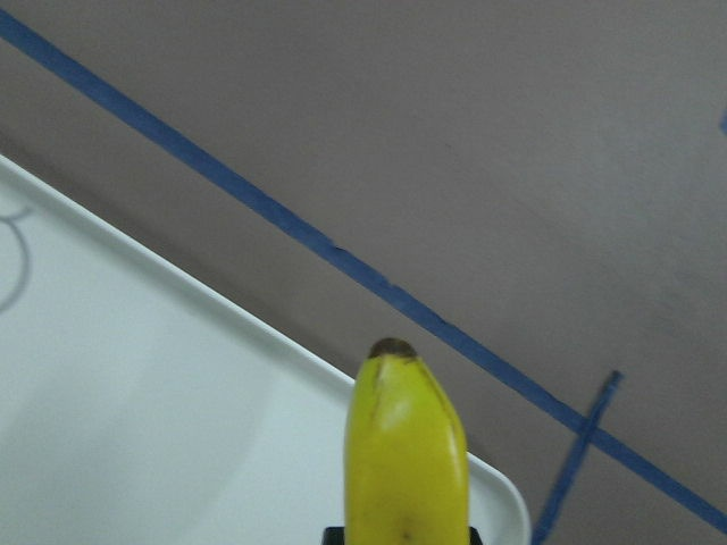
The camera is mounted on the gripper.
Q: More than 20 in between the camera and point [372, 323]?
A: No.
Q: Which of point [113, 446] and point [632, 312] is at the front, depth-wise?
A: Point [113, 446].
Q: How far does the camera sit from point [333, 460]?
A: 9.9 in.
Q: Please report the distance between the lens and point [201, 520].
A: 9.1 in.
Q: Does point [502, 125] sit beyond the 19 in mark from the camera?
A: No.
